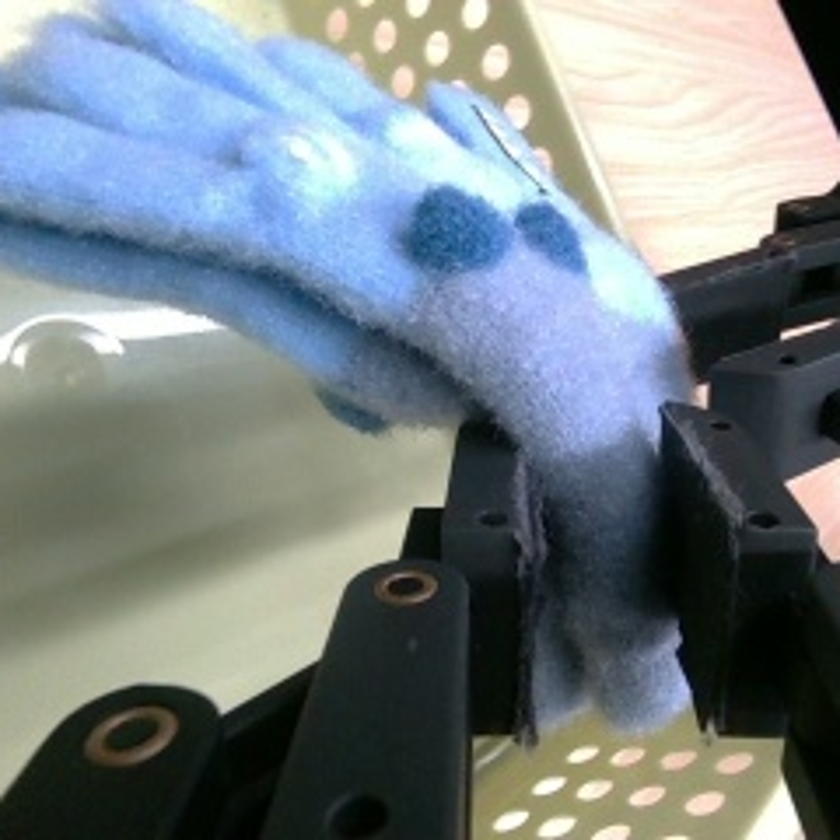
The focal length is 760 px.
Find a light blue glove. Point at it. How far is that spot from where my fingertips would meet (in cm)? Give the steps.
Where the fingertips would meet: at (593, 470), depth: about 11.4 cm
Light blue glove: at (176, 166), depth: about 8.0 cm
Ahead = object depth - fingertip depth = 8.0 - 11.4 = -3.4 cm
Right of the fingertips: about -4.7 cm
Down from the fingertips: about -3.4 cm
Distance = sqrt(ahead^2 + right^2 + down^2) = sqrt((-3.4)^2 + (-4.7)^2 + (-3.4)^2) = 6.7 cm
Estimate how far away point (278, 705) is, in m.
0.07
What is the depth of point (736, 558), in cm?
7.2
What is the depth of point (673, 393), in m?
0.12
